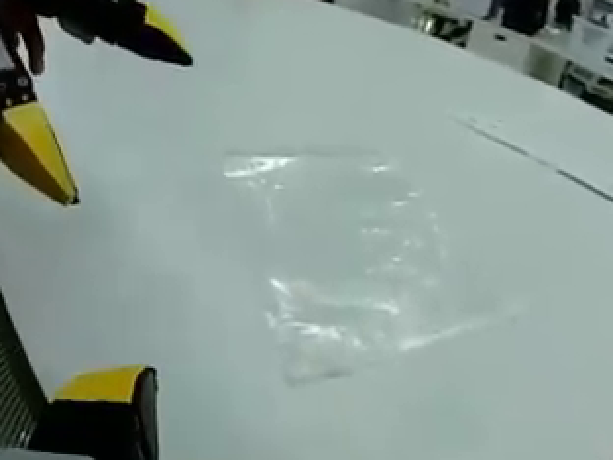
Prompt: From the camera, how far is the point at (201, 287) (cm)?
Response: It's roughly 25.7 centimetres from the lens.

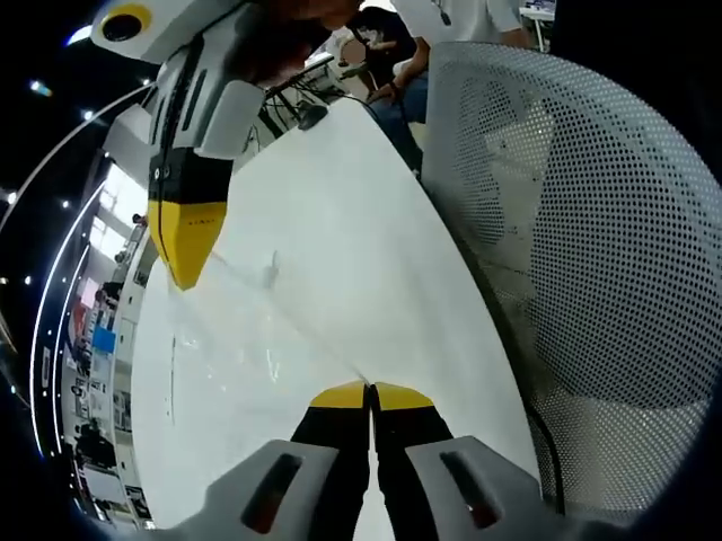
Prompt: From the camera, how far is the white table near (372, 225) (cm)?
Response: It's roughly 27.8 centimetres from the lens.

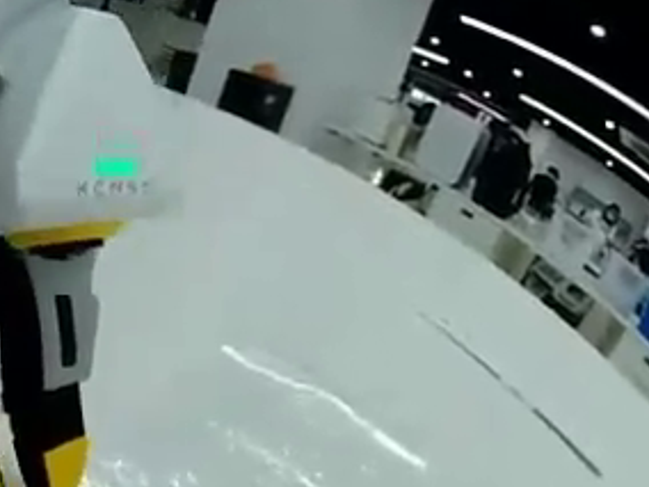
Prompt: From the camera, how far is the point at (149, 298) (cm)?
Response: It's roughly 35.0 centimetres from the lens.

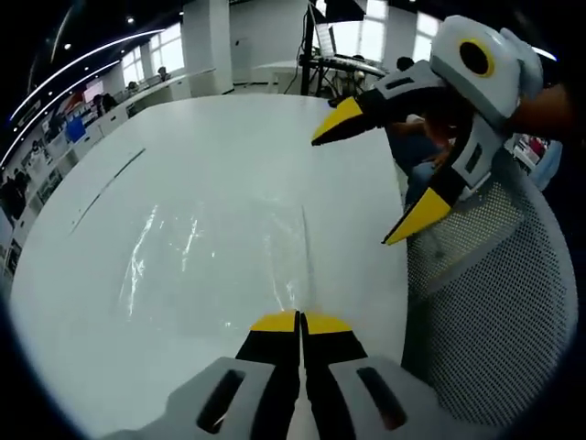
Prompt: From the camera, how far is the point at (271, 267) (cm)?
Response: It's roughly 19.5 centimetres from the lens.

